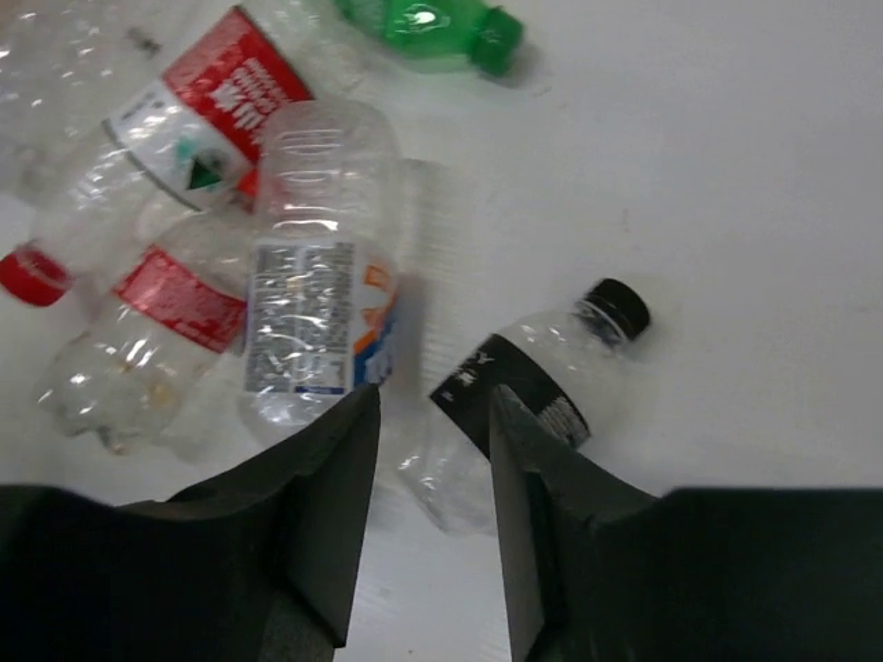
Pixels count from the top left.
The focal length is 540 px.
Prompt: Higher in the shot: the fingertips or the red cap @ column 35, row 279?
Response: The red cap @ column 35, row 279 is higher in the shot.

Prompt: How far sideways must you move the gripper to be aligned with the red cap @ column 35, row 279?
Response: From here, 21 cm left.

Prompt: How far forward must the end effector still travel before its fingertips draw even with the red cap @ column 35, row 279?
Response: Still 12 cm.

